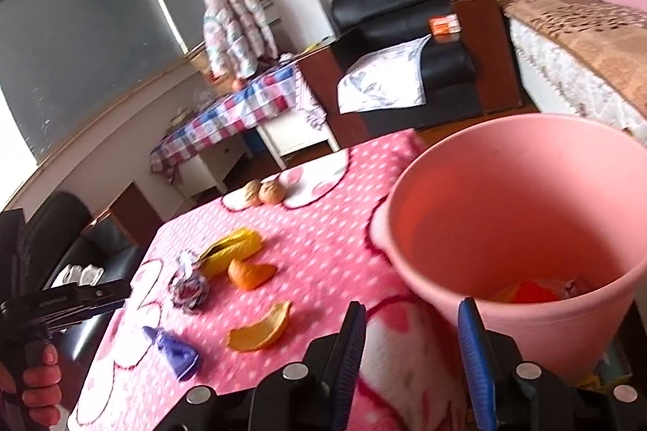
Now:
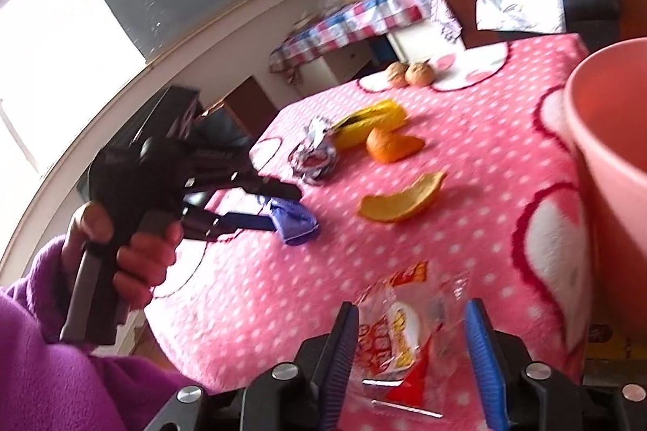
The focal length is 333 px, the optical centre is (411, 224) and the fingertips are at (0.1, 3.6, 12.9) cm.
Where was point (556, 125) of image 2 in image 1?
[383, 240]
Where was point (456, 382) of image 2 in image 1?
out of view
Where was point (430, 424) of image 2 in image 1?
out of view
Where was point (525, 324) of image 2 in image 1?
[365, 429]
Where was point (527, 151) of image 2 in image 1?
[359, 270]
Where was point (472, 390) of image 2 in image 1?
out of view
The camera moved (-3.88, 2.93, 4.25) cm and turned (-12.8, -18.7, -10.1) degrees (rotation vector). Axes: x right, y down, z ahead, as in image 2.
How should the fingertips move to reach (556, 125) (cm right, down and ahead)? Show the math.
Same point in image 1: (383, 240)
Lens distortion: too large to triangulate
Estimated depth ≈ 22.2 cm
Right of the camera ≈ 10.8 cm
Down from the camera ≈ -7.3 cm
From the fingertips = (right, down, depth) - fingertips = (10.8, -7.3, 22.2) - (0.1, 3.6, 12.9) = (10.7, -10.9, 9.3) cm
If I closed now, would that point be between the fingertips? no
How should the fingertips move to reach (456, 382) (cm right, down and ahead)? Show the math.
Same point in image 1: out of view, so can't triangulate
Estimated depth ≈ 14.2 cm
Right of the camera ≈ 2.1 cm
Down from the camera ≈ 7.4 cm
From the fingertips = (right, down, depth) - fingertips = (2.1, 7.4, 14.2) - (0.1, 3.6, 12.9) = (2.0, 3.8, 1.3) cm
If I closed now, would that point be between the fingertips? no
